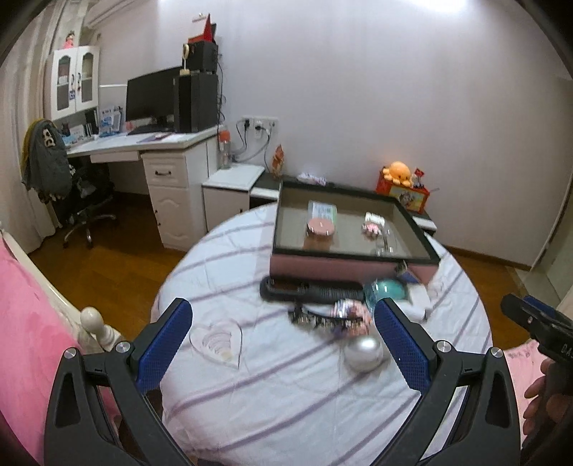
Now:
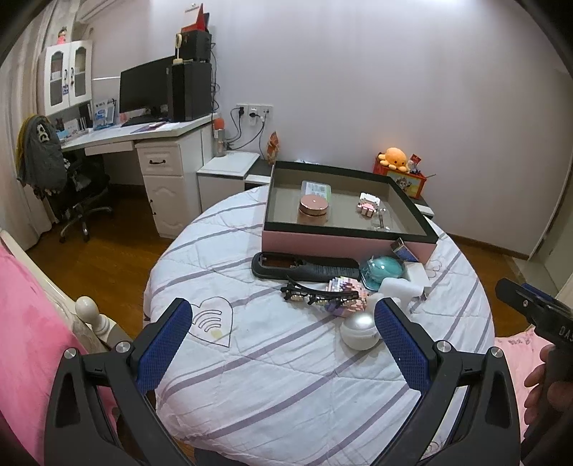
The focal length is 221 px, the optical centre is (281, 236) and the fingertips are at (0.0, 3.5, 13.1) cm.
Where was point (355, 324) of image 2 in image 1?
[359, 347]
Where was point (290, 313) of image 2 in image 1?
[297, 335]
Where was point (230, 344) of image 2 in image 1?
[239, 365]
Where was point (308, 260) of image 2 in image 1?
[314, 283]
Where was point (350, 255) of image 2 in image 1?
[355, 278]
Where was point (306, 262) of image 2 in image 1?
[312, 285]
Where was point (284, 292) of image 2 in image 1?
[291, 315]
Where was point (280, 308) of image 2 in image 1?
[287, 331]
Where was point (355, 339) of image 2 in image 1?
[359, 360]
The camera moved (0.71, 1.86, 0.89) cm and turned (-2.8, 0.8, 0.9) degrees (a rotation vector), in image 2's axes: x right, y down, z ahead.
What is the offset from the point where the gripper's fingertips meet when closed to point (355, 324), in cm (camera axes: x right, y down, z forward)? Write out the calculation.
Match in image 1: (359, 347)
Lens distortion: too large to triangulate
Estimated depth ≈ 20.6 cm
Right of the camera ≈ 7.6 cm
Down from the camera ≈ 9.1 cm
Offset = (right, down, depth) − fingertips = (7.6, 9.1, 20.6) − (0.0, 3.5, 13.1) = (7.6, 5.6, 7.5) cm
Between the fingers? no
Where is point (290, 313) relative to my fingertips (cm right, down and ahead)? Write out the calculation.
Match in image 1: (297, 335)
Lens distortion: small
Without the rotation = (297, 335) rotated by (2.8, -0.8, -0.9) degrees = (295, 322)
Shift in y = 322 − 313 = 9 px, too small to triangulate
Estimated depth ≈ 24.7 cm
Right of the camera ≈ 1.1 cm
Down from the camera ≈ 9.0 cm
Offset = (right, down, depth) − fingertips = (1.1, 9.0, 24.7) − (0.0, 3.5, 13.1) = (1.1, 5.5, 11.6) cm
Between the fingers? no
